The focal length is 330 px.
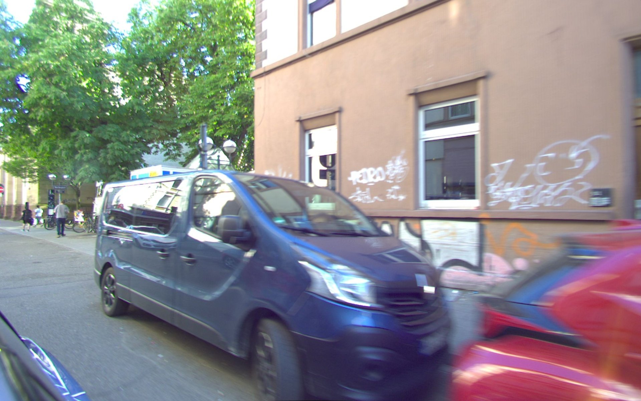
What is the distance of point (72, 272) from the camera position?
25.7 ft

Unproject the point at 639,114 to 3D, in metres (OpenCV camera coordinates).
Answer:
(4.21, -1.07, 4.33)

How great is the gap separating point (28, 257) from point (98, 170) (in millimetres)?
6021

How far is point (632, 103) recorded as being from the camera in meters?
4.29

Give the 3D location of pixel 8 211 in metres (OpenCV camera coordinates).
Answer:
(-35.59, 1.36, 38.61)

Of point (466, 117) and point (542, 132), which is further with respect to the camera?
point (466, 117)

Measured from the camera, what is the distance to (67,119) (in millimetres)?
16263

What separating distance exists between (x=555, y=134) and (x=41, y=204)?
116ft

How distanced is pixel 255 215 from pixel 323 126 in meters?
5.51

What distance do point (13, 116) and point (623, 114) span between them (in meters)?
22.0

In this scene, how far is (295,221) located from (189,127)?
2118 cm

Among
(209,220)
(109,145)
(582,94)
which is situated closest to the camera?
(209,220)

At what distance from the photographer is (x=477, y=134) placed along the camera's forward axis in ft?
18.5

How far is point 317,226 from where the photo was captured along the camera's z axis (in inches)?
117

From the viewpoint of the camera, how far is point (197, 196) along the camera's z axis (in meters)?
3.46

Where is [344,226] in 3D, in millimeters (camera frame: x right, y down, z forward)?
(278, 253, 3221)

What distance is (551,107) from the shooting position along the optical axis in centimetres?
484

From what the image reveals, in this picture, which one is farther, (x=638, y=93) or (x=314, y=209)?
(x=638, y=93)

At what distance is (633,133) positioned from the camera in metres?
4.29

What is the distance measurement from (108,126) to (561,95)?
19266mm

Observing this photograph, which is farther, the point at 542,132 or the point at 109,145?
the point at 109,145

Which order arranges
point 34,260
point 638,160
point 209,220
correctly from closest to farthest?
point 209,220
point 638,160
point 34,260

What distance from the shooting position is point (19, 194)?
34.9 metres
